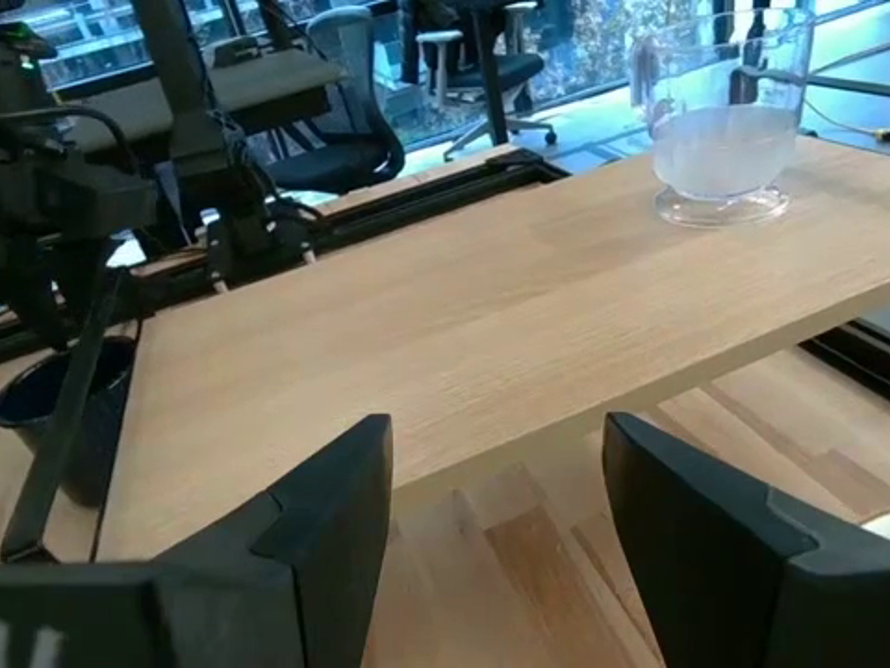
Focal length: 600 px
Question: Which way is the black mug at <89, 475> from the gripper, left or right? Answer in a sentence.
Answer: Compared with the jaws, the black mug at <89, 475> is off to the left.

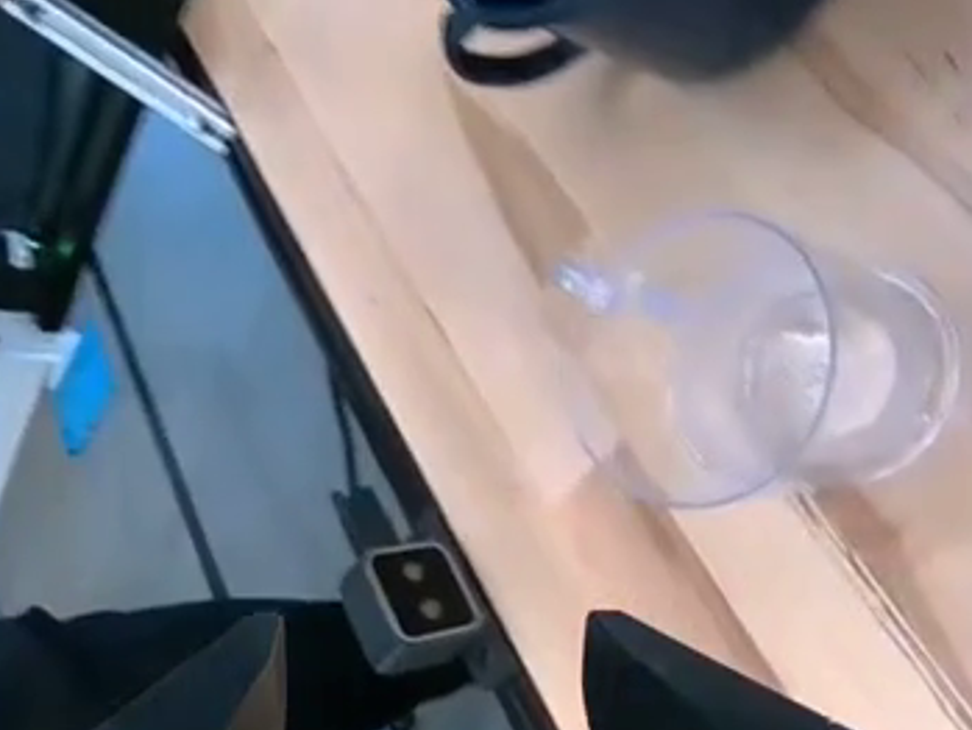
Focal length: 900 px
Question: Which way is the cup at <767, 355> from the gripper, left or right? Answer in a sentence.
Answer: Compared with the jaws, the cup at <767, 355> is off to the right.

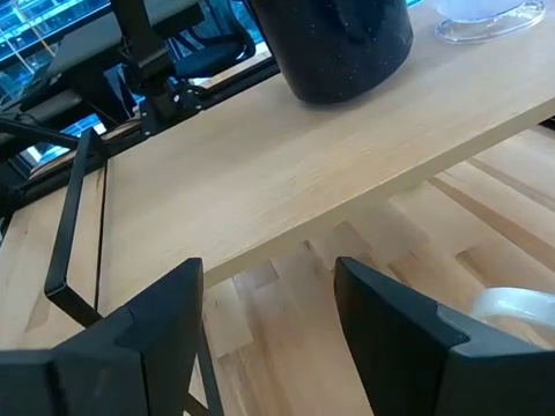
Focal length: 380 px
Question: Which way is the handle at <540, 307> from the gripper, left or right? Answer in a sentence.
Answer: Compared with the jaws, the handle at <540, 307> is off to the right.

